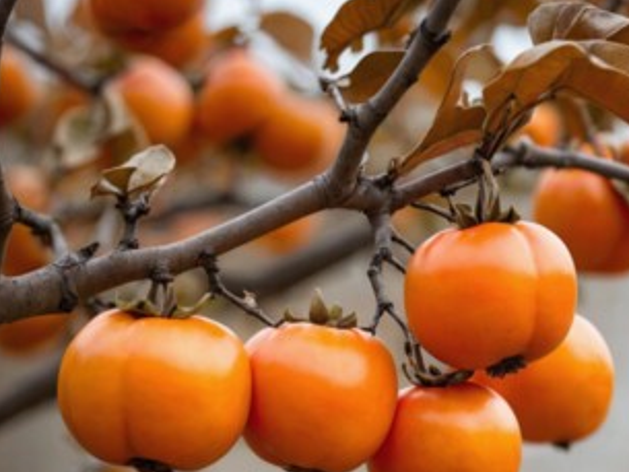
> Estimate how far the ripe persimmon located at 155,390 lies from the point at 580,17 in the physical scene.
Somewhere around 192mm.
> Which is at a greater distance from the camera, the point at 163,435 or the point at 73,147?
The point at 73,147, it's more distant.
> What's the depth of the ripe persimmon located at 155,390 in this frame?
That's 453mm.
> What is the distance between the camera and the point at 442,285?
It's about 468mm away.
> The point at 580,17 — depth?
About 473mm from the camera.
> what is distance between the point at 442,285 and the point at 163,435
roughly 106mm
